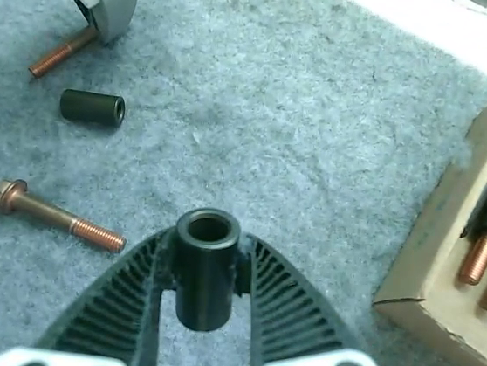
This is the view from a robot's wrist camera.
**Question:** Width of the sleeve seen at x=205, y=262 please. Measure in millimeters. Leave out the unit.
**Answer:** 20

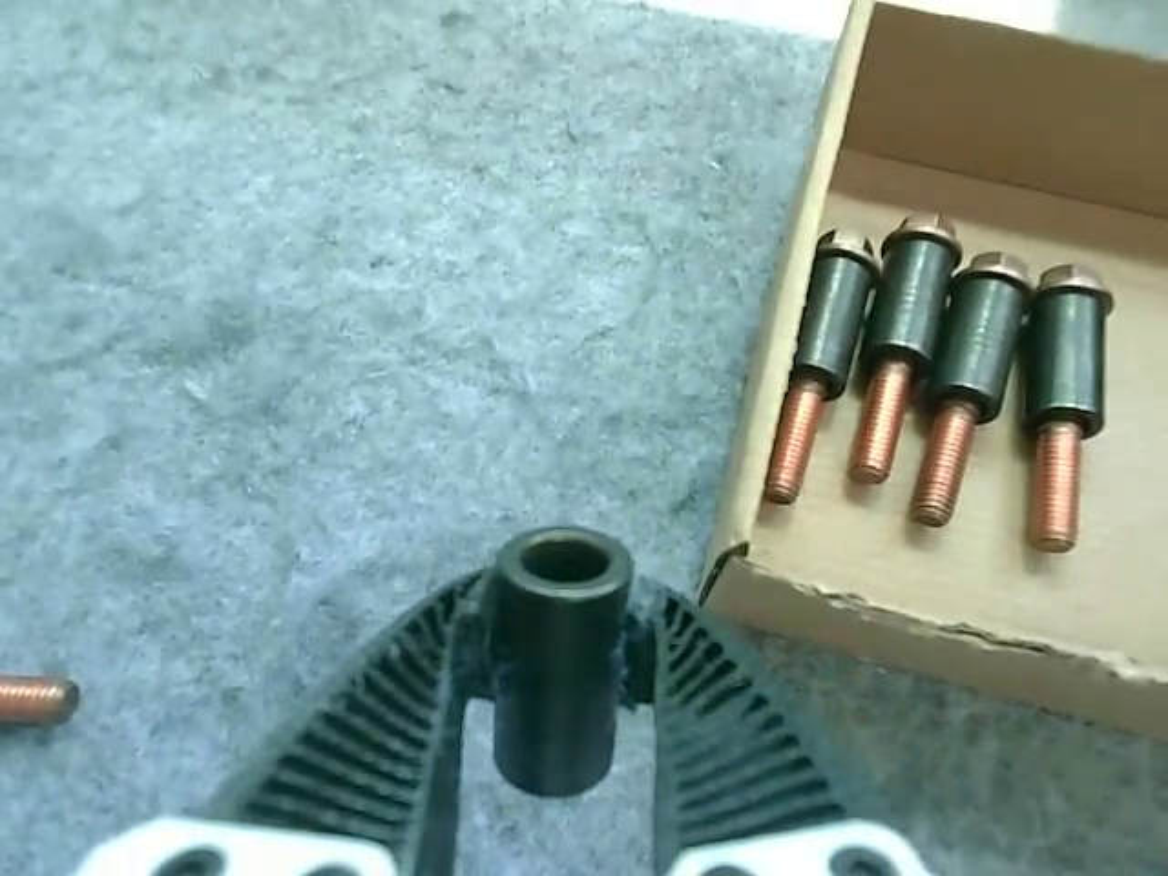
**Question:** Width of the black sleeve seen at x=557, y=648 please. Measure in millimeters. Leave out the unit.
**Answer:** 19

